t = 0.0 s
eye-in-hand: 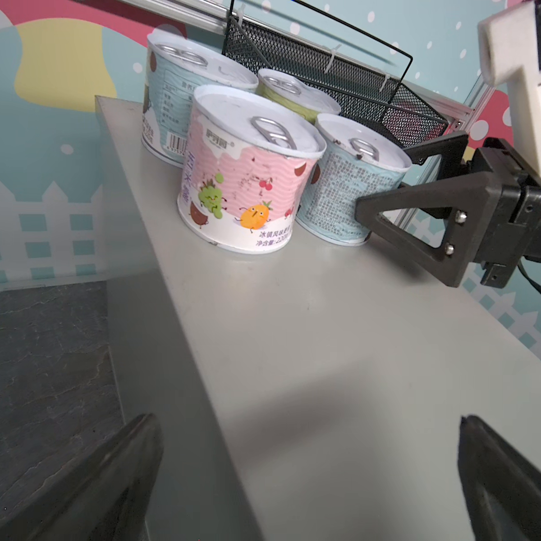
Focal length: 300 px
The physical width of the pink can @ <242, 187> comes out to 6.4 cm.
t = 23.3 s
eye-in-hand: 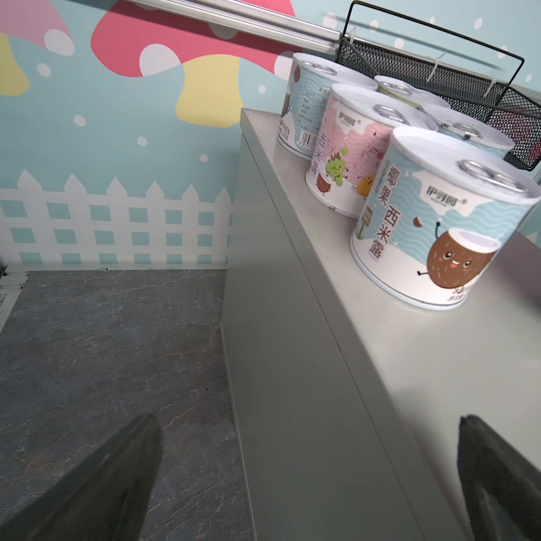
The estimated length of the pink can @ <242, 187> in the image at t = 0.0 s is 9.2 cm.
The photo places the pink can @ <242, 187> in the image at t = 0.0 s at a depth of 15.2 cm.
